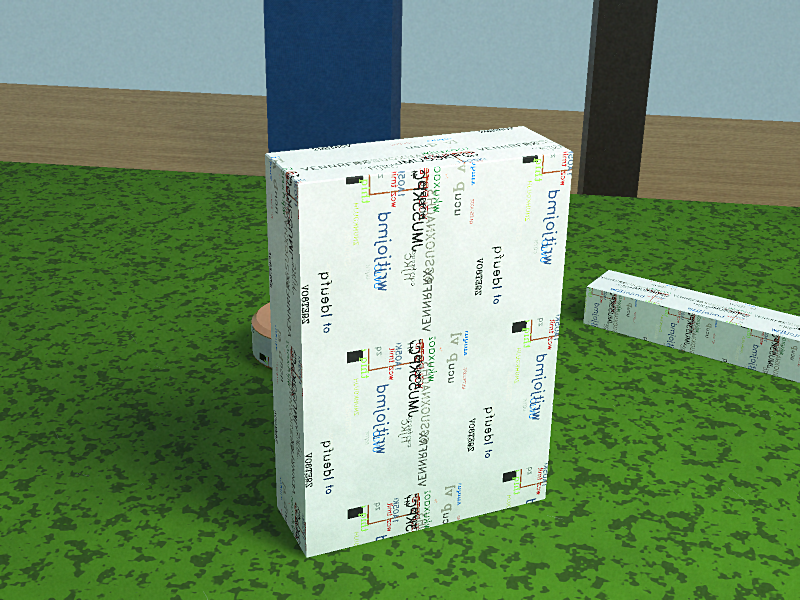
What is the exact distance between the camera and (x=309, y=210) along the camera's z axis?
590mm

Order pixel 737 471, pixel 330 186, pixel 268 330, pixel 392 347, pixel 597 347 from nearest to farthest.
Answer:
1. pixel 330 186
2. pixel 392 347
3. pixel 737 471
4. pixel 268 330
5. pixel 597 347

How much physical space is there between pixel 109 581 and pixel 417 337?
229 mm

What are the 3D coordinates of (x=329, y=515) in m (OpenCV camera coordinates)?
(-0.042, 0.129, 0.673)

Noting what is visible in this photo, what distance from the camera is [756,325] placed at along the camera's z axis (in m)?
0.905

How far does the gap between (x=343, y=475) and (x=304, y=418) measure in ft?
0.163

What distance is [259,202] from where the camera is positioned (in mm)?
1270

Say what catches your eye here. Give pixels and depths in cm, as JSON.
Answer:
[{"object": "box", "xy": [413, 329], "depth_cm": 64.6}]

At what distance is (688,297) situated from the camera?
0.954 meters

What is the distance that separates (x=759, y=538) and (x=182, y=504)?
0.367m

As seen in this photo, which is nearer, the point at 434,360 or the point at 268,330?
the point at 434,360

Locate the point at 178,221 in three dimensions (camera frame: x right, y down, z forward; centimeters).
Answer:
(-23.8, -8.4, 120.9)

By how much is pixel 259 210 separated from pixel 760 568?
72.8 cm

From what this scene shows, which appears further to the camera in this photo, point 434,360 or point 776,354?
point 776,354

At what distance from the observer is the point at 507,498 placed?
2.381 feet

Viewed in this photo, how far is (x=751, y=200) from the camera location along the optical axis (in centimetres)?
418.7

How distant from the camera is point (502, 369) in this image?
2.241ft

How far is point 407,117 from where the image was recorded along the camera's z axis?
519.3cm
